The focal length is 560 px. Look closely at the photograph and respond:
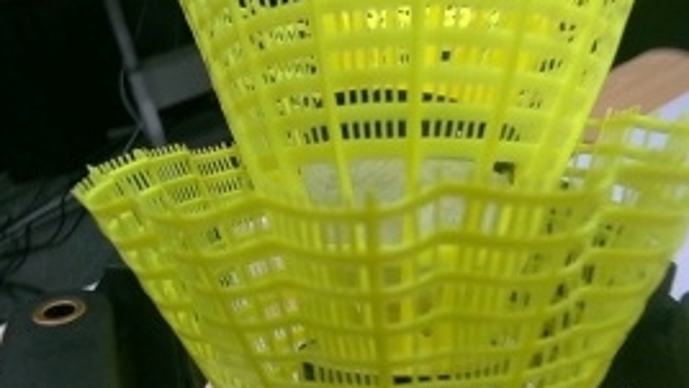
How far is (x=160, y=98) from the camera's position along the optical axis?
1.583 metres

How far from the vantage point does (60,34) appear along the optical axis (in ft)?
4.593

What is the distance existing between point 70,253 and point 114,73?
506 millimetres

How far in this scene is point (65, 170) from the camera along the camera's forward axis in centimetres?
163.4

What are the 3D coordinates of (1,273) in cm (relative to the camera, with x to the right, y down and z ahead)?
(-90.0, 20.8, 140.3)

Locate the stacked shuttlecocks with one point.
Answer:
(397,245)

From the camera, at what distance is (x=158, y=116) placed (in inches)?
61.37

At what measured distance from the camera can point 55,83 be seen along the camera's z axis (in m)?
1.455

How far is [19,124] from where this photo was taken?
145.3 cm

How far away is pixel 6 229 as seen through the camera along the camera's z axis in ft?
5.116

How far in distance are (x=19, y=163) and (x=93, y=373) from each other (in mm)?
1696

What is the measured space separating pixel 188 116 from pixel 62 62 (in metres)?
0.443

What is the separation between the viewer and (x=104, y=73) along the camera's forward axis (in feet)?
4.959

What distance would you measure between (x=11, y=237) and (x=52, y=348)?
1.725 m

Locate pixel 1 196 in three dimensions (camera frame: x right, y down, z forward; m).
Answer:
(-1.051, 0.008, 1.656)
